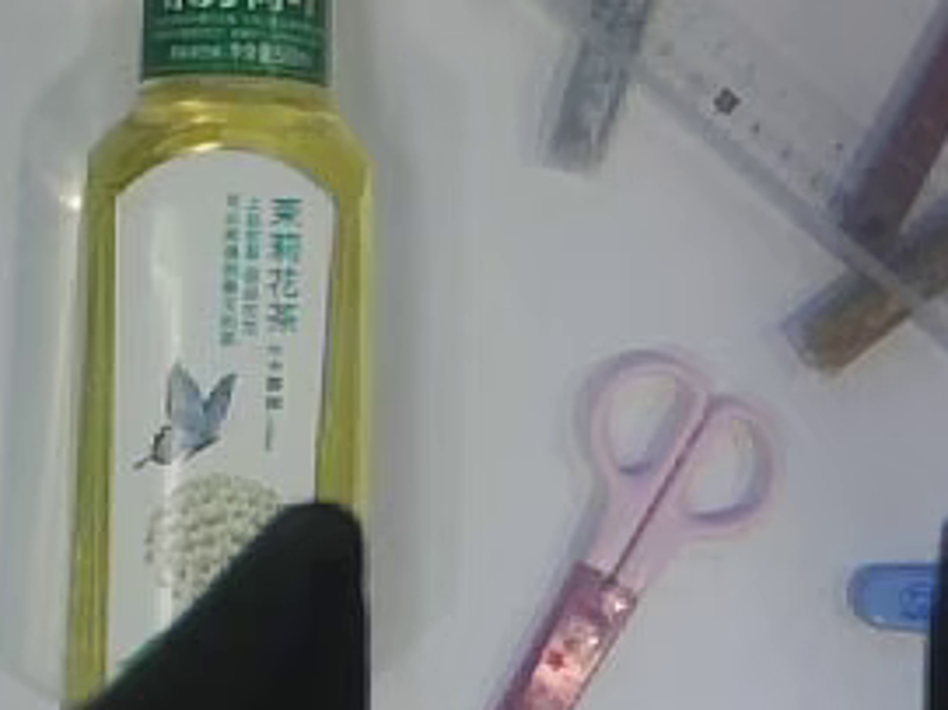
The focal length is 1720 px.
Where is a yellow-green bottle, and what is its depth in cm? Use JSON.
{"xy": [225, 197], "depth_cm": 35.4}
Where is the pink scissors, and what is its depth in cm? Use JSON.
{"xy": [655, 512], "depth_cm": 42.6}
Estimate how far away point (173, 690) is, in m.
0.090
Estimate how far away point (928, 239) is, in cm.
44.6
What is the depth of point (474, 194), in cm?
42.7
